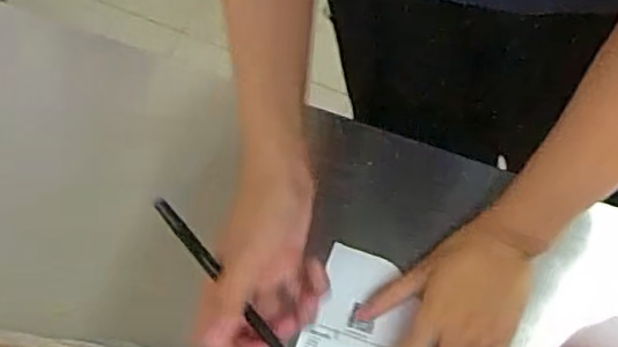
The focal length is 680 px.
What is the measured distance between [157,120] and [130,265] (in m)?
0.356

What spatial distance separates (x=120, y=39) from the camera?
5.690ft

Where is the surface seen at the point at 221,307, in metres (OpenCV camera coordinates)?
(-0.050, 0.080, 0.402)

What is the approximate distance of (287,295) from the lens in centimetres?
45.9

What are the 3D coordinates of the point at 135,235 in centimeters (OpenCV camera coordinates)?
(-40.8, 15.6, 168.8)

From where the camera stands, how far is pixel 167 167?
173.6cm

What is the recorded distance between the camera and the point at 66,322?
1.533 m

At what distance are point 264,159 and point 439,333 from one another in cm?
17.1

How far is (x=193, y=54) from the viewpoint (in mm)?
1745

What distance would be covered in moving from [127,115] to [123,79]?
3.39 inches

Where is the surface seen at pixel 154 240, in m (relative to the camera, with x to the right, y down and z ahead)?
(-0.372, 0.170, 1.721)

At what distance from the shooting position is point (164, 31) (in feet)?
5.733

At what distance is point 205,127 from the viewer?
5.776 feet

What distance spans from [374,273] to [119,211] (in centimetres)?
124.4

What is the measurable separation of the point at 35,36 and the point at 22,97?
0.140 m

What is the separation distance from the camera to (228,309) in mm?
401

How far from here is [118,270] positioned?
1644mm

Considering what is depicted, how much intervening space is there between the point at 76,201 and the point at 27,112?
0.212 m
